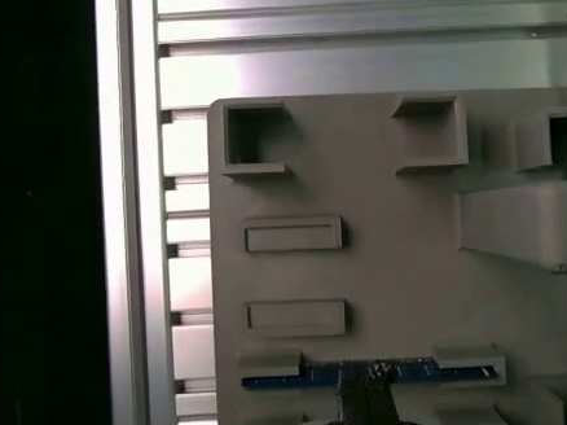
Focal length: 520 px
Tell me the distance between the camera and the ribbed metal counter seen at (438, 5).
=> 0.296 m
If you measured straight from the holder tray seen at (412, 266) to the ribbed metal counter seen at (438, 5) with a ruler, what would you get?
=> 0.156 m
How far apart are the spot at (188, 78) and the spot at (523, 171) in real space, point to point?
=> 0.205 m
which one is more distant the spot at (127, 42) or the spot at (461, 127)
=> The spot at (127, 42)
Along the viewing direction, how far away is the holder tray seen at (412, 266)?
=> 0.291 m
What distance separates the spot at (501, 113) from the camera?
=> 0.287 m
